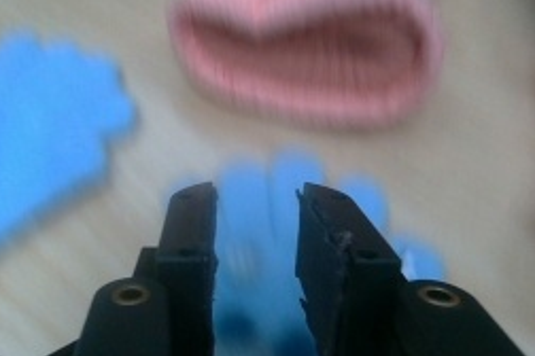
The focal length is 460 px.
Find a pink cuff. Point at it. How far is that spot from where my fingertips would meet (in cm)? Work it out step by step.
Where the fingertips would meet: pixel (247, 229), depth: about 11.2 cm
Pink cuff: pixel (306, 41), depth: about 16.4 cm
Forward = object depth - fingertip depth = 16.4 - 11.2 = 5.2 cm
Right of the fingertips: about 2.5 cm
Down from the fingertips: about -6.4 cm
Total distance = sqrt(forward^2 + right^2 + down^2) = sqrt(5.2^2 + 2.5^2 + (-6.4)^2) = 8.6 cm
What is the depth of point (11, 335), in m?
0.141
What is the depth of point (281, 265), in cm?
14.6
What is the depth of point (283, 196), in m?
0.164
